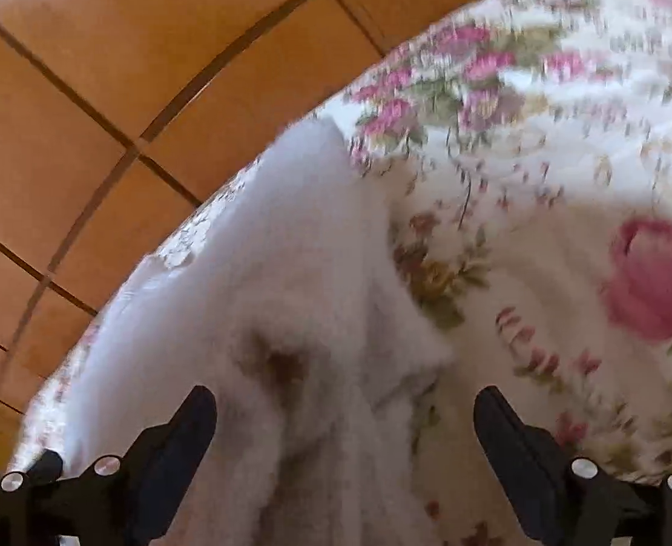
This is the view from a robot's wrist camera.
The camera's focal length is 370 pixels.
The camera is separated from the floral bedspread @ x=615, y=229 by 12.2 centimeters.
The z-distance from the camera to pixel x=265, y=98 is 49.4 centimeters.
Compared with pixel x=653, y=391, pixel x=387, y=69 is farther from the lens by 28.5 centimeters.
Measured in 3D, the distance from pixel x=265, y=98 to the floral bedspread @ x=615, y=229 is 49.1 centimeters.
